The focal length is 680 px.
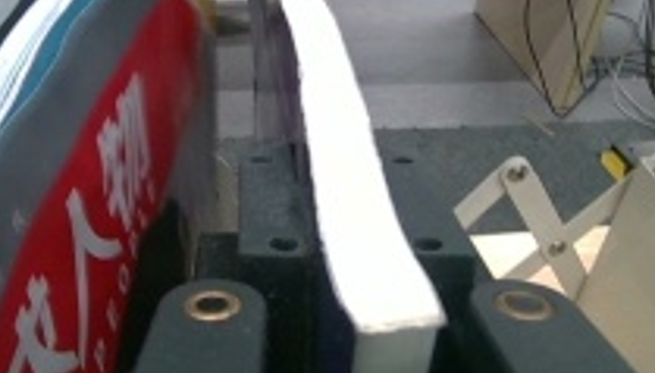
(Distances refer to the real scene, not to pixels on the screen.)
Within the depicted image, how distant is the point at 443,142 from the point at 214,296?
1640mm

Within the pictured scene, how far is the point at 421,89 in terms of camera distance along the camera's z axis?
185.7cm

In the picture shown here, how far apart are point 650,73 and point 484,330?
2.056m

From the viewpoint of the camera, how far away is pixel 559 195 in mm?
1563

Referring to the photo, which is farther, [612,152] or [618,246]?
[612,152]

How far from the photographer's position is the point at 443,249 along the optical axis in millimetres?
80

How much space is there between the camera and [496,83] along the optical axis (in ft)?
6.278

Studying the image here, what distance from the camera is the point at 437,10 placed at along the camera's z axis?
7.197 feet

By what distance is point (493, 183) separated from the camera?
0.313 meters

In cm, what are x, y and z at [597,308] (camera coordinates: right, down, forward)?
(13.4, 6.1, 36.0)

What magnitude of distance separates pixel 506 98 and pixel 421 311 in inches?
73.11

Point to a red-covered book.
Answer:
[95, 208]

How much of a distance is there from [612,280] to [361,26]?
181.8cm

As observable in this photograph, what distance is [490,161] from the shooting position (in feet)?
5.380

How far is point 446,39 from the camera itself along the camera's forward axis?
2.060 metres

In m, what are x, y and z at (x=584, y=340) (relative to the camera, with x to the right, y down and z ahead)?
(0.024, 0.015, 0.069)

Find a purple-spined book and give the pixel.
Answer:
[349,302]
